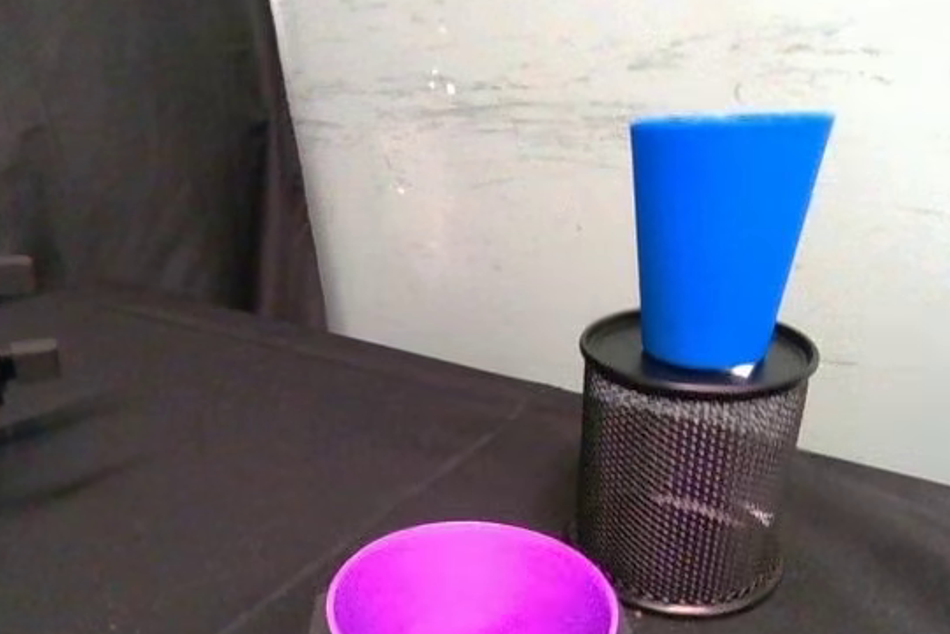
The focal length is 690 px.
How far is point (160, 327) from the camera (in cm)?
63.7
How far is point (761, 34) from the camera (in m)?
0.54
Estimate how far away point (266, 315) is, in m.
0.98
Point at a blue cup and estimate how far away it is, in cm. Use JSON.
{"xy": [722, 180], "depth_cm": 21.1}
